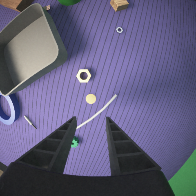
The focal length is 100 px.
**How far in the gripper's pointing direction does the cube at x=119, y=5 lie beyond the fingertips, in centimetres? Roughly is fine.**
6 centimetres forward.

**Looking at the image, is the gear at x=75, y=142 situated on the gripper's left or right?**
Pretty sure it's left.

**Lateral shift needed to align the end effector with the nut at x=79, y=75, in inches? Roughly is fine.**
Approximately 1 inch to the left.

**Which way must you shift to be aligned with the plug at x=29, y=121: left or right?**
Confirmed: left.

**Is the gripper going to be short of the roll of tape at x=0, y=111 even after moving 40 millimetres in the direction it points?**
yes

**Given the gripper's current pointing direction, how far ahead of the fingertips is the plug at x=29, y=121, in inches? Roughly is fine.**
Looks like 3 inches.

